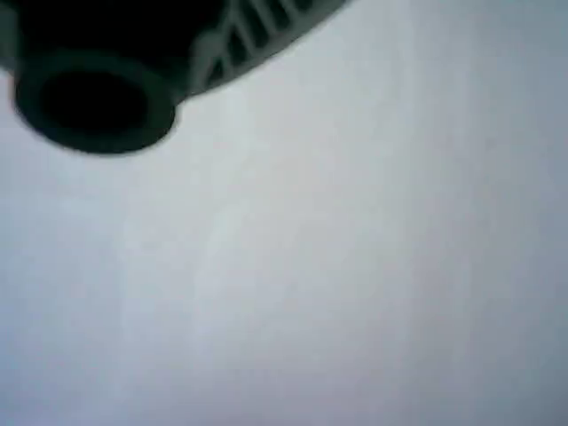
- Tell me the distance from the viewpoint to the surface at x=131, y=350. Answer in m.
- 0.258 meters
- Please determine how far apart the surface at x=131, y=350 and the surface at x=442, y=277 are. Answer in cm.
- 20.1 centimeters
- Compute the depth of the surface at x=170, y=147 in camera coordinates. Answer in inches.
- 9.3 inches
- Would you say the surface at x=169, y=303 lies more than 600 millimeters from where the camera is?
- no
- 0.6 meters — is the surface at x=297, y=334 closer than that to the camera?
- yes
